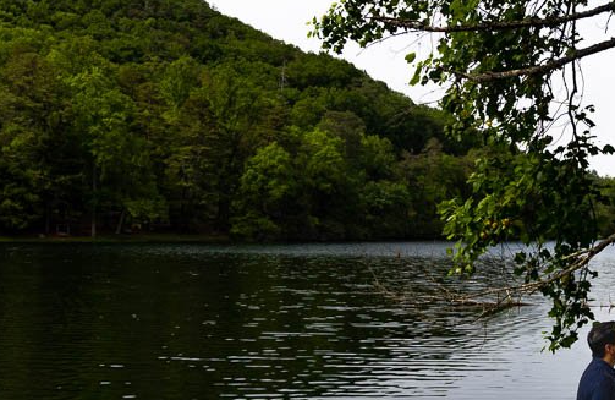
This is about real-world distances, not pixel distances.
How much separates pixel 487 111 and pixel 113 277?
42.0 metres

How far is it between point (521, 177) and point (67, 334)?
22.3m

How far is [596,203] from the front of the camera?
5.90 meters

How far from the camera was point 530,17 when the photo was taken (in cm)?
550

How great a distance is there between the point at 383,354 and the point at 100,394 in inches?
367

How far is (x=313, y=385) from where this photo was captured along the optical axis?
18.4 meters

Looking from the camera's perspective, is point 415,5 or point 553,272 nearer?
point 553,272

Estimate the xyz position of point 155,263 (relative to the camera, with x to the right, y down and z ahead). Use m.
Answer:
(-11.08, 4.78, 58.10)

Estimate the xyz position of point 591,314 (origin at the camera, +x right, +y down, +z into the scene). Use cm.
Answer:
(220, 89, 566)

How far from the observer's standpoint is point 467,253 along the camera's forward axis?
562 cm

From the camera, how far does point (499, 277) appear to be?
50175 mm

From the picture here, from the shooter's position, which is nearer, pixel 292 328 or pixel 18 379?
pixel 18 379

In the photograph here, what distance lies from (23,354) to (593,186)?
19.5 metres

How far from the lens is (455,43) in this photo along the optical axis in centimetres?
587

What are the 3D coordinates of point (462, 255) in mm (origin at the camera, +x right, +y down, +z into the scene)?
(1173, 414, 5655)

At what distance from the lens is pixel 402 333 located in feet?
91.3

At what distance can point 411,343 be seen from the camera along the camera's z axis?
25572 mm

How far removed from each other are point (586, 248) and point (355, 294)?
115 ft

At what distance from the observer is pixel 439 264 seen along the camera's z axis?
64598 millimetres

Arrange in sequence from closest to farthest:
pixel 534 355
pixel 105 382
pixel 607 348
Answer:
pixel 607 348
pixel 105 382
pixel 534 355

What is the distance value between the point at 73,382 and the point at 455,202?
48.7ft

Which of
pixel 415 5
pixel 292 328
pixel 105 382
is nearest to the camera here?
pixel 415 5

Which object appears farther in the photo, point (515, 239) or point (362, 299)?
point (362, 299)
